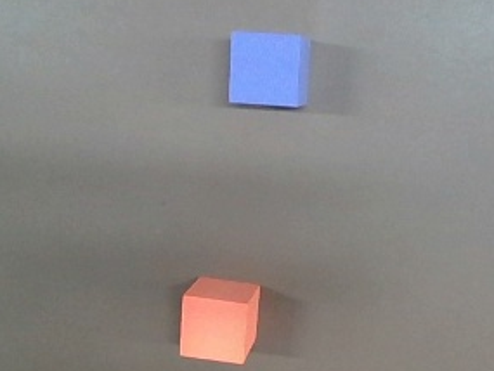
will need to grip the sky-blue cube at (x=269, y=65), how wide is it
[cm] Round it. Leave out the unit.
7
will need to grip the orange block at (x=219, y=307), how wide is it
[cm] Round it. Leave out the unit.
7
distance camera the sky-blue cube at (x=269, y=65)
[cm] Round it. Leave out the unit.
57
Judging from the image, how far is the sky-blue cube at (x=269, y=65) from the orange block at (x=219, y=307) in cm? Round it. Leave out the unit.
22
